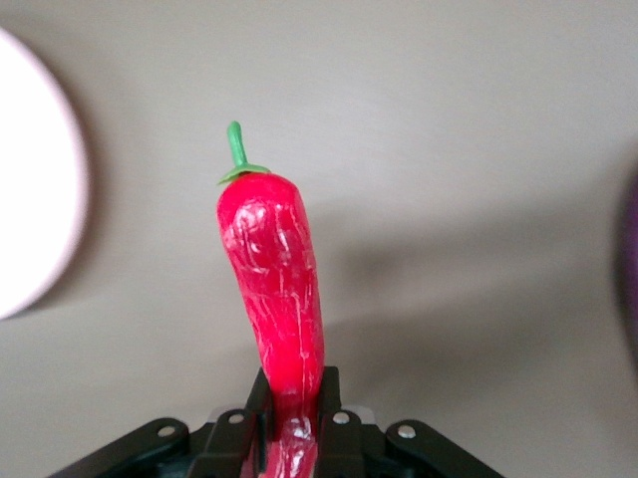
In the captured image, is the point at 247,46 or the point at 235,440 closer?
the point at 235,440

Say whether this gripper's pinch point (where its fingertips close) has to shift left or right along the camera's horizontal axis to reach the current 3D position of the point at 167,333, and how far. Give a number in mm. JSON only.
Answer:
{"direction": "left", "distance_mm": 94}

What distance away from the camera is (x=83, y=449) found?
0.906ft

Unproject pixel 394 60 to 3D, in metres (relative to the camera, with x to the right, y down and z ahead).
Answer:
(0.043, -0.110, 0.232)

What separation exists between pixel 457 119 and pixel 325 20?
9.9cm

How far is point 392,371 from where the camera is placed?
0.832 feet

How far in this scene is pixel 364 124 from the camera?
0.778 feet

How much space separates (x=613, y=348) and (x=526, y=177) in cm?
12.1

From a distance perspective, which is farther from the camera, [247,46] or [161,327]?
[161,327]

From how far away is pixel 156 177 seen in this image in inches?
9.84

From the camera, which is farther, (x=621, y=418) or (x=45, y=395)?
(x=45, y=395)

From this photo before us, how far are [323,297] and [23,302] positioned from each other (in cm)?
19.1

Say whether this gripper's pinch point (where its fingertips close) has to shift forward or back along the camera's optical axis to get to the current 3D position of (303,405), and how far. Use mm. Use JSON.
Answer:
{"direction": "back", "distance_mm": 35}

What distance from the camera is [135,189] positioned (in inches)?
9.91

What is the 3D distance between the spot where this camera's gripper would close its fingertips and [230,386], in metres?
0.117

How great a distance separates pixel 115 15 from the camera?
24.0cm

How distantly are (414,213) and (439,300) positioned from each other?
58mm

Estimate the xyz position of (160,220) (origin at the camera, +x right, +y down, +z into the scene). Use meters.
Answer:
(-0.106, -0.015, 0.253)

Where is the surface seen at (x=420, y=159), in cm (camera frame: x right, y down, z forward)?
(6.0, -5.1, 23.7)

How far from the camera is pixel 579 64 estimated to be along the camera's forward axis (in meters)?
0.224

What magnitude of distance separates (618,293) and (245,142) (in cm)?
25.0

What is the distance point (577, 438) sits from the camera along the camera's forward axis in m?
0.249

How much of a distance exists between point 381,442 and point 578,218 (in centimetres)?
19.9

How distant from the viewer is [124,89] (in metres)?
0.245

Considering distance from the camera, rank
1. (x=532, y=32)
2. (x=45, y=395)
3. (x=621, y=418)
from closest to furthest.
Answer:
1. (x=532, y=32)
2. (x=621, y=418)
3. (x=45, y=395)

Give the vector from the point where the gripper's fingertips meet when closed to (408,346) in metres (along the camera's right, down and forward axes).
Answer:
(0.066, 0.005, 0.086)

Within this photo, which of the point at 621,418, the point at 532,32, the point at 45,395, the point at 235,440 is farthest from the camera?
the point at 45,395
